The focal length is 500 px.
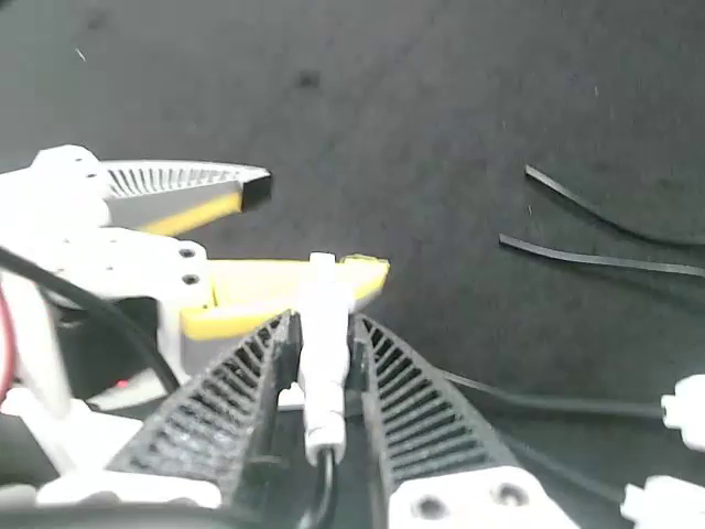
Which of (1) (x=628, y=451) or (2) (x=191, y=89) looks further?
(2) (x=191, y=89)

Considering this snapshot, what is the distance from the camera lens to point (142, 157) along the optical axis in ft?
1.157

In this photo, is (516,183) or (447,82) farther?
(447,82)

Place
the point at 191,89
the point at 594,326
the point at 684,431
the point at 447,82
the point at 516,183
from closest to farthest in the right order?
the point at 684,431 → the point at 594,326 → the point at 516,183 → the point at 447,82 → the point at 191,89

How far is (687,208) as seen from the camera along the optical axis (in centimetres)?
24.7

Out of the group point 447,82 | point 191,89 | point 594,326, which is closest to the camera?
point 594,326

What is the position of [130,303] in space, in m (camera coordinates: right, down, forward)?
(-0.059, 0.013, 0.138)

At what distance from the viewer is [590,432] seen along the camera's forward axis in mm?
219

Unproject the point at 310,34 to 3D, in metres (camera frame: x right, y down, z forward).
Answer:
(-0.026, -0.160, 0.360)

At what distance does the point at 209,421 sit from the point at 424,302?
7.24 inches

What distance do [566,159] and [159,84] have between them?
11.48 inches

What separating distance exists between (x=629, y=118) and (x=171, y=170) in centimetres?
24.0

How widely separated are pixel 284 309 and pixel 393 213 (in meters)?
0.166

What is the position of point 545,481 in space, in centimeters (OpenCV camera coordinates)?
(8.6, 9.6, 21.6)

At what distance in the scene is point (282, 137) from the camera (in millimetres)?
328

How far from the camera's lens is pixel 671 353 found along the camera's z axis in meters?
0.224

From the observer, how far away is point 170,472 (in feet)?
0.256

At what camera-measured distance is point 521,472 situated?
78mm

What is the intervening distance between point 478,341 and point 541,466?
6.0 cm

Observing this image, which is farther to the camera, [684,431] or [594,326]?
[594,326]

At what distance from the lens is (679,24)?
28.8 cm

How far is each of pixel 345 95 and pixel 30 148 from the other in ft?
0.818

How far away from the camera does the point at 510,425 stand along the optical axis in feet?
0.748
